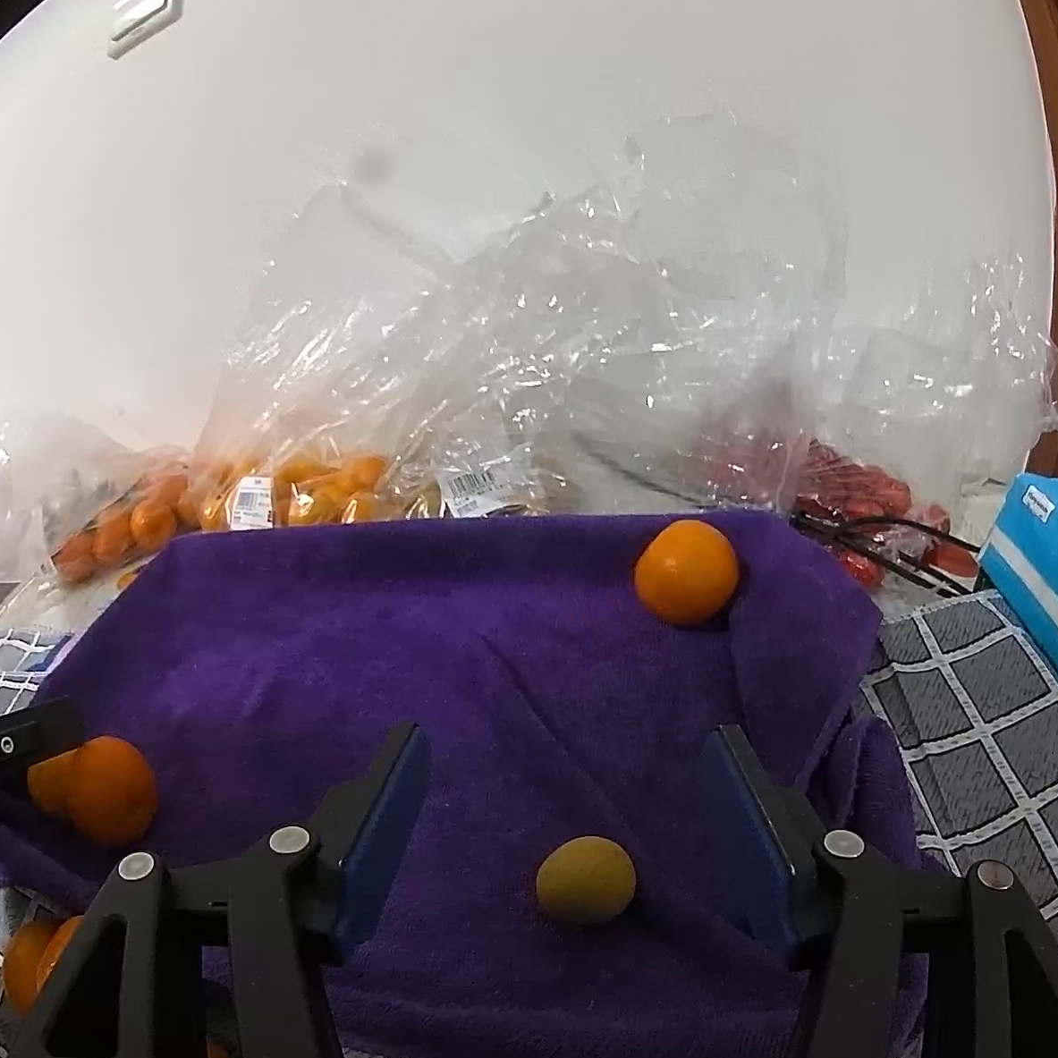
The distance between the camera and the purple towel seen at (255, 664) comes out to 22.1 centimeters.
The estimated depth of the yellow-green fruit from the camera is 12.3 centimeters.
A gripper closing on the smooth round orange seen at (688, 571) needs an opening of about 3.8 centimeters.
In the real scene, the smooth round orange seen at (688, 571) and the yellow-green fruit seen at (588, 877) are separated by 11.8 centimeters, point to point.
